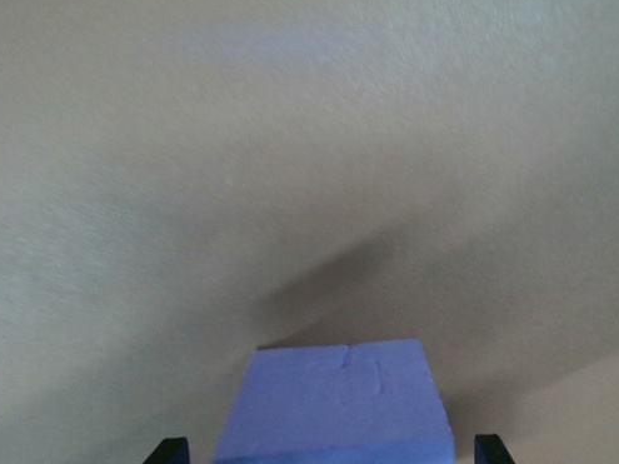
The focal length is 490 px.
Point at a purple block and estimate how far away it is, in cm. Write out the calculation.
Position in the image: (333, 463)
Edges: (214, 459), (452, 451)
Apparent size = sqrt((452 - 214)**2 + (459 - 451)**2) = 238 px
Physical size ~ 5.8 cm
Distance from the camera = focal length * physical size / apparent size = 490 * 5.8 / 238 = 11.9 cm
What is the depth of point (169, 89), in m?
0.151
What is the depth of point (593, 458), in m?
0.193
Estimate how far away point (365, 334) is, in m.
0.176
